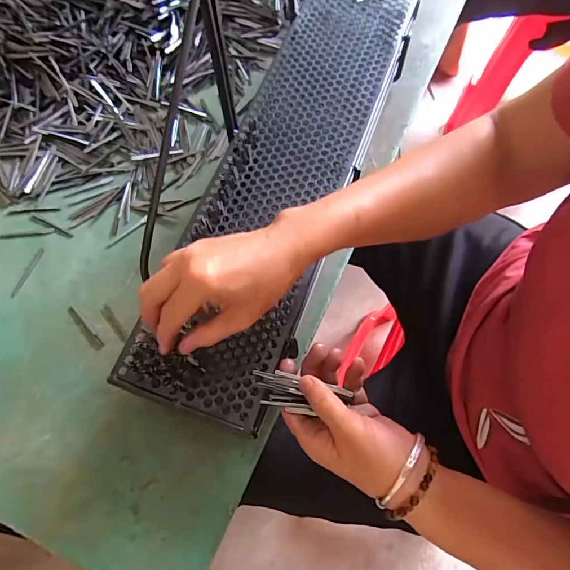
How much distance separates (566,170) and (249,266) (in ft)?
0.896

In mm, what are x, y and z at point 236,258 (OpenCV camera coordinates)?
(-35, -18, 287)

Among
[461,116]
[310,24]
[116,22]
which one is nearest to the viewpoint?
[310,24]

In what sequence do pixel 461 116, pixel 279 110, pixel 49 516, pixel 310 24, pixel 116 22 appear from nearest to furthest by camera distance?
pixel 49 516, pixel 279 110, pixel 310 24, pixel 116 22, pixel 461 116

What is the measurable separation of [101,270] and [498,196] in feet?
1.419

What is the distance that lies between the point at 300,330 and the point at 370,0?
468 mm

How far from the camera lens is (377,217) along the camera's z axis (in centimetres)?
32.0

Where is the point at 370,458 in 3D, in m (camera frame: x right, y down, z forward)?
(0.061, 0.123, 0.270)

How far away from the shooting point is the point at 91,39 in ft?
1.927

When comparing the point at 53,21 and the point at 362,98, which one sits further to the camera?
the point at 53,21

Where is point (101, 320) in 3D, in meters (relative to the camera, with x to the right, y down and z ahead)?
(-0.212, 0.043, 0.452)

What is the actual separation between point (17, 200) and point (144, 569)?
0.467 metres

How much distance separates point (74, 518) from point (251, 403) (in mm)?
209

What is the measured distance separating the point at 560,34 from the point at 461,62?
0.495 meters

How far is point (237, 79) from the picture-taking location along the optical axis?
1.961 feet

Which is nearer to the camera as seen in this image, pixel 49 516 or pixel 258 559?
pixel 49 516

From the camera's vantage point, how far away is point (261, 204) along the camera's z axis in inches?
16.86

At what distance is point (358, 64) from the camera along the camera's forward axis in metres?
0.512

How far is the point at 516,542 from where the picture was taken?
0.851 feet

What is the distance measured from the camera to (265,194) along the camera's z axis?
434 millimetres

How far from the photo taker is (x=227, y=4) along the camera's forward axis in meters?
0.620

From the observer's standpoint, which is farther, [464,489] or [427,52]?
[427,52]

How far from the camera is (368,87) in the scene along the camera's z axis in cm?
49.5
